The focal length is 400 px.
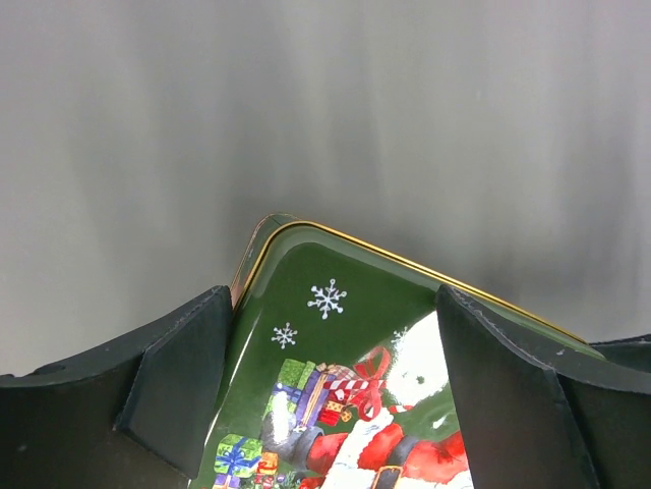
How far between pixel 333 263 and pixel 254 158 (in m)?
0.072

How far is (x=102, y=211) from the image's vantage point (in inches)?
6.50

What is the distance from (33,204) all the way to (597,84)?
11.26 inches

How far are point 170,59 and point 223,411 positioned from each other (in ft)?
0.455

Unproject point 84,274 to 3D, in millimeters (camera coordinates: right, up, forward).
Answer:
(-105, -13, 168)

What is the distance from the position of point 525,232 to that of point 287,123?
14.7 cm

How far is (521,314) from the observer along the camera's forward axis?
163mm

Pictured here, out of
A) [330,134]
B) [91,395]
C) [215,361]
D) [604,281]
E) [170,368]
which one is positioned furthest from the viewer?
[604,281]

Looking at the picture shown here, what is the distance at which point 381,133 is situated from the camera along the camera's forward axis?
0.192m

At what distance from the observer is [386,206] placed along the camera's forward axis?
20.0cm

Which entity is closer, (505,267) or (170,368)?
(170,368)

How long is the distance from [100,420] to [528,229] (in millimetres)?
224

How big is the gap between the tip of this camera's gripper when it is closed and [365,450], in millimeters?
65

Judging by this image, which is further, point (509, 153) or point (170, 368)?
point (509, 153)

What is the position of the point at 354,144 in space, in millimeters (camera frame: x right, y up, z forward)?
(11, 48, 189)

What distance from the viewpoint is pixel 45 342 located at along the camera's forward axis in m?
0.169

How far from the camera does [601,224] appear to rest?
241 mm

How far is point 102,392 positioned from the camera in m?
0.067

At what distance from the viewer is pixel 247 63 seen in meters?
0.170

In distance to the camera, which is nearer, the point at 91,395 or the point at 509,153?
the point at 91,395

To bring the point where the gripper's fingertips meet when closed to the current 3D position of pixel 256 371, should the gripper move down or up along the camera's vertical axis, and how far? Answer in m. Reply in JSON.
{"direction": "down", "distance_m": 0.025}

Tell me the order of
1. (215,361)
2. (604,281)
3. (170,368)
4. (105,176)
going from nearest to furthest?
(170,368) < (215,361) < (105,176) < (604,281)

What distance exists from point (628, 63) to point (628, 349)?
6.24 inches

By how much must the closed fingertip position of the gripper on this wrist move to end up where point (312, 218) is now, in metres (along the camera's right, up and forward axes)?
(-0.010, 0.032, 0.042)

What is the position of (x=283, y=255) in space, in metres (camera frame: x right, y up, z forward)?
(-0.016, -0.003, 0.130)

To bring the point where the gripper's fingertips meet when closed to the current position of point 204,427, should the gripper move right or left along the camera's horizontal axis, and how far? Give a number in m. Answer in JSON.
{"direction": "left", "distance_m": 0.039}

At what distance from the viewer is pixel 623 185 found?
0.239 m
